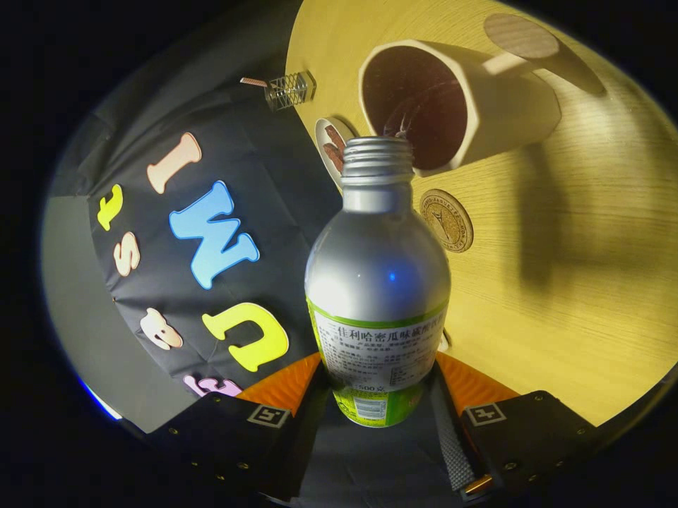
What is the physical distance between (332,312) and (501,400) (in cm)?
9.0

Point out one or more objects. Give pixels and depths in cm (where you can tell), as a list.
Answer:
- cup [465,105]
- small wire rack [287,90]
- round brown coaster [446,220]: 30.5 cm
- yellow wooden tabletop [591,282]
- bottle [378,282]: 7.6 cm
- small dish [337,139]

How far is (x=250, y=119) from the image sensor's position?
2.226ft

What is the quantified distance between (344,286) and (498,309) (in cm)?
33.5

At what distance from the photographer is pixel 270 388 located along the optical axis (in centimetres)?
9.7

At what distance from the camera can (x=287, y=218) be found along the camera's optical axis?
742 mm

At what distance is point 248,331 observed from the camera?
78.5cm

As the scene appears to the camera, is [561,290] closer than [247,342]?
Yes

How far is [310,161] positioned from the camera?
723 millimetres

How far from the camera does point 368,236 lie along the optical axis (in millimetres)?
80

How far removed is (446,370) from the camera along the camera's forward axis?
10.3cm

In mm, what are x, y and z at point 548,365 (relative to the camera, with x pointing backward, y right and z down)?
(-214, 331, 212)

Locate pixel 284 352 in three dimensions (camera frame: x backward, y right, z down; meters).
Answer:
(-0.798, -0.221, 0.424)

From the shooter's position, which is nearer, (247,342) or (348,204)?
(348,204)

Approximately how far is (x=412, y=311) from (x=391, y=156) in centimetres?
6.5

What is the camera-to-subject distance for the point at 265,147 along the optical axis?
0.70 meters

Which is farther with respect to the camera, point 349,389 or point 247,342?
point 247,342

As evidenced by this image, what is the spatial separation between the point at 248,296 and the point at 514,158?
82.9cm
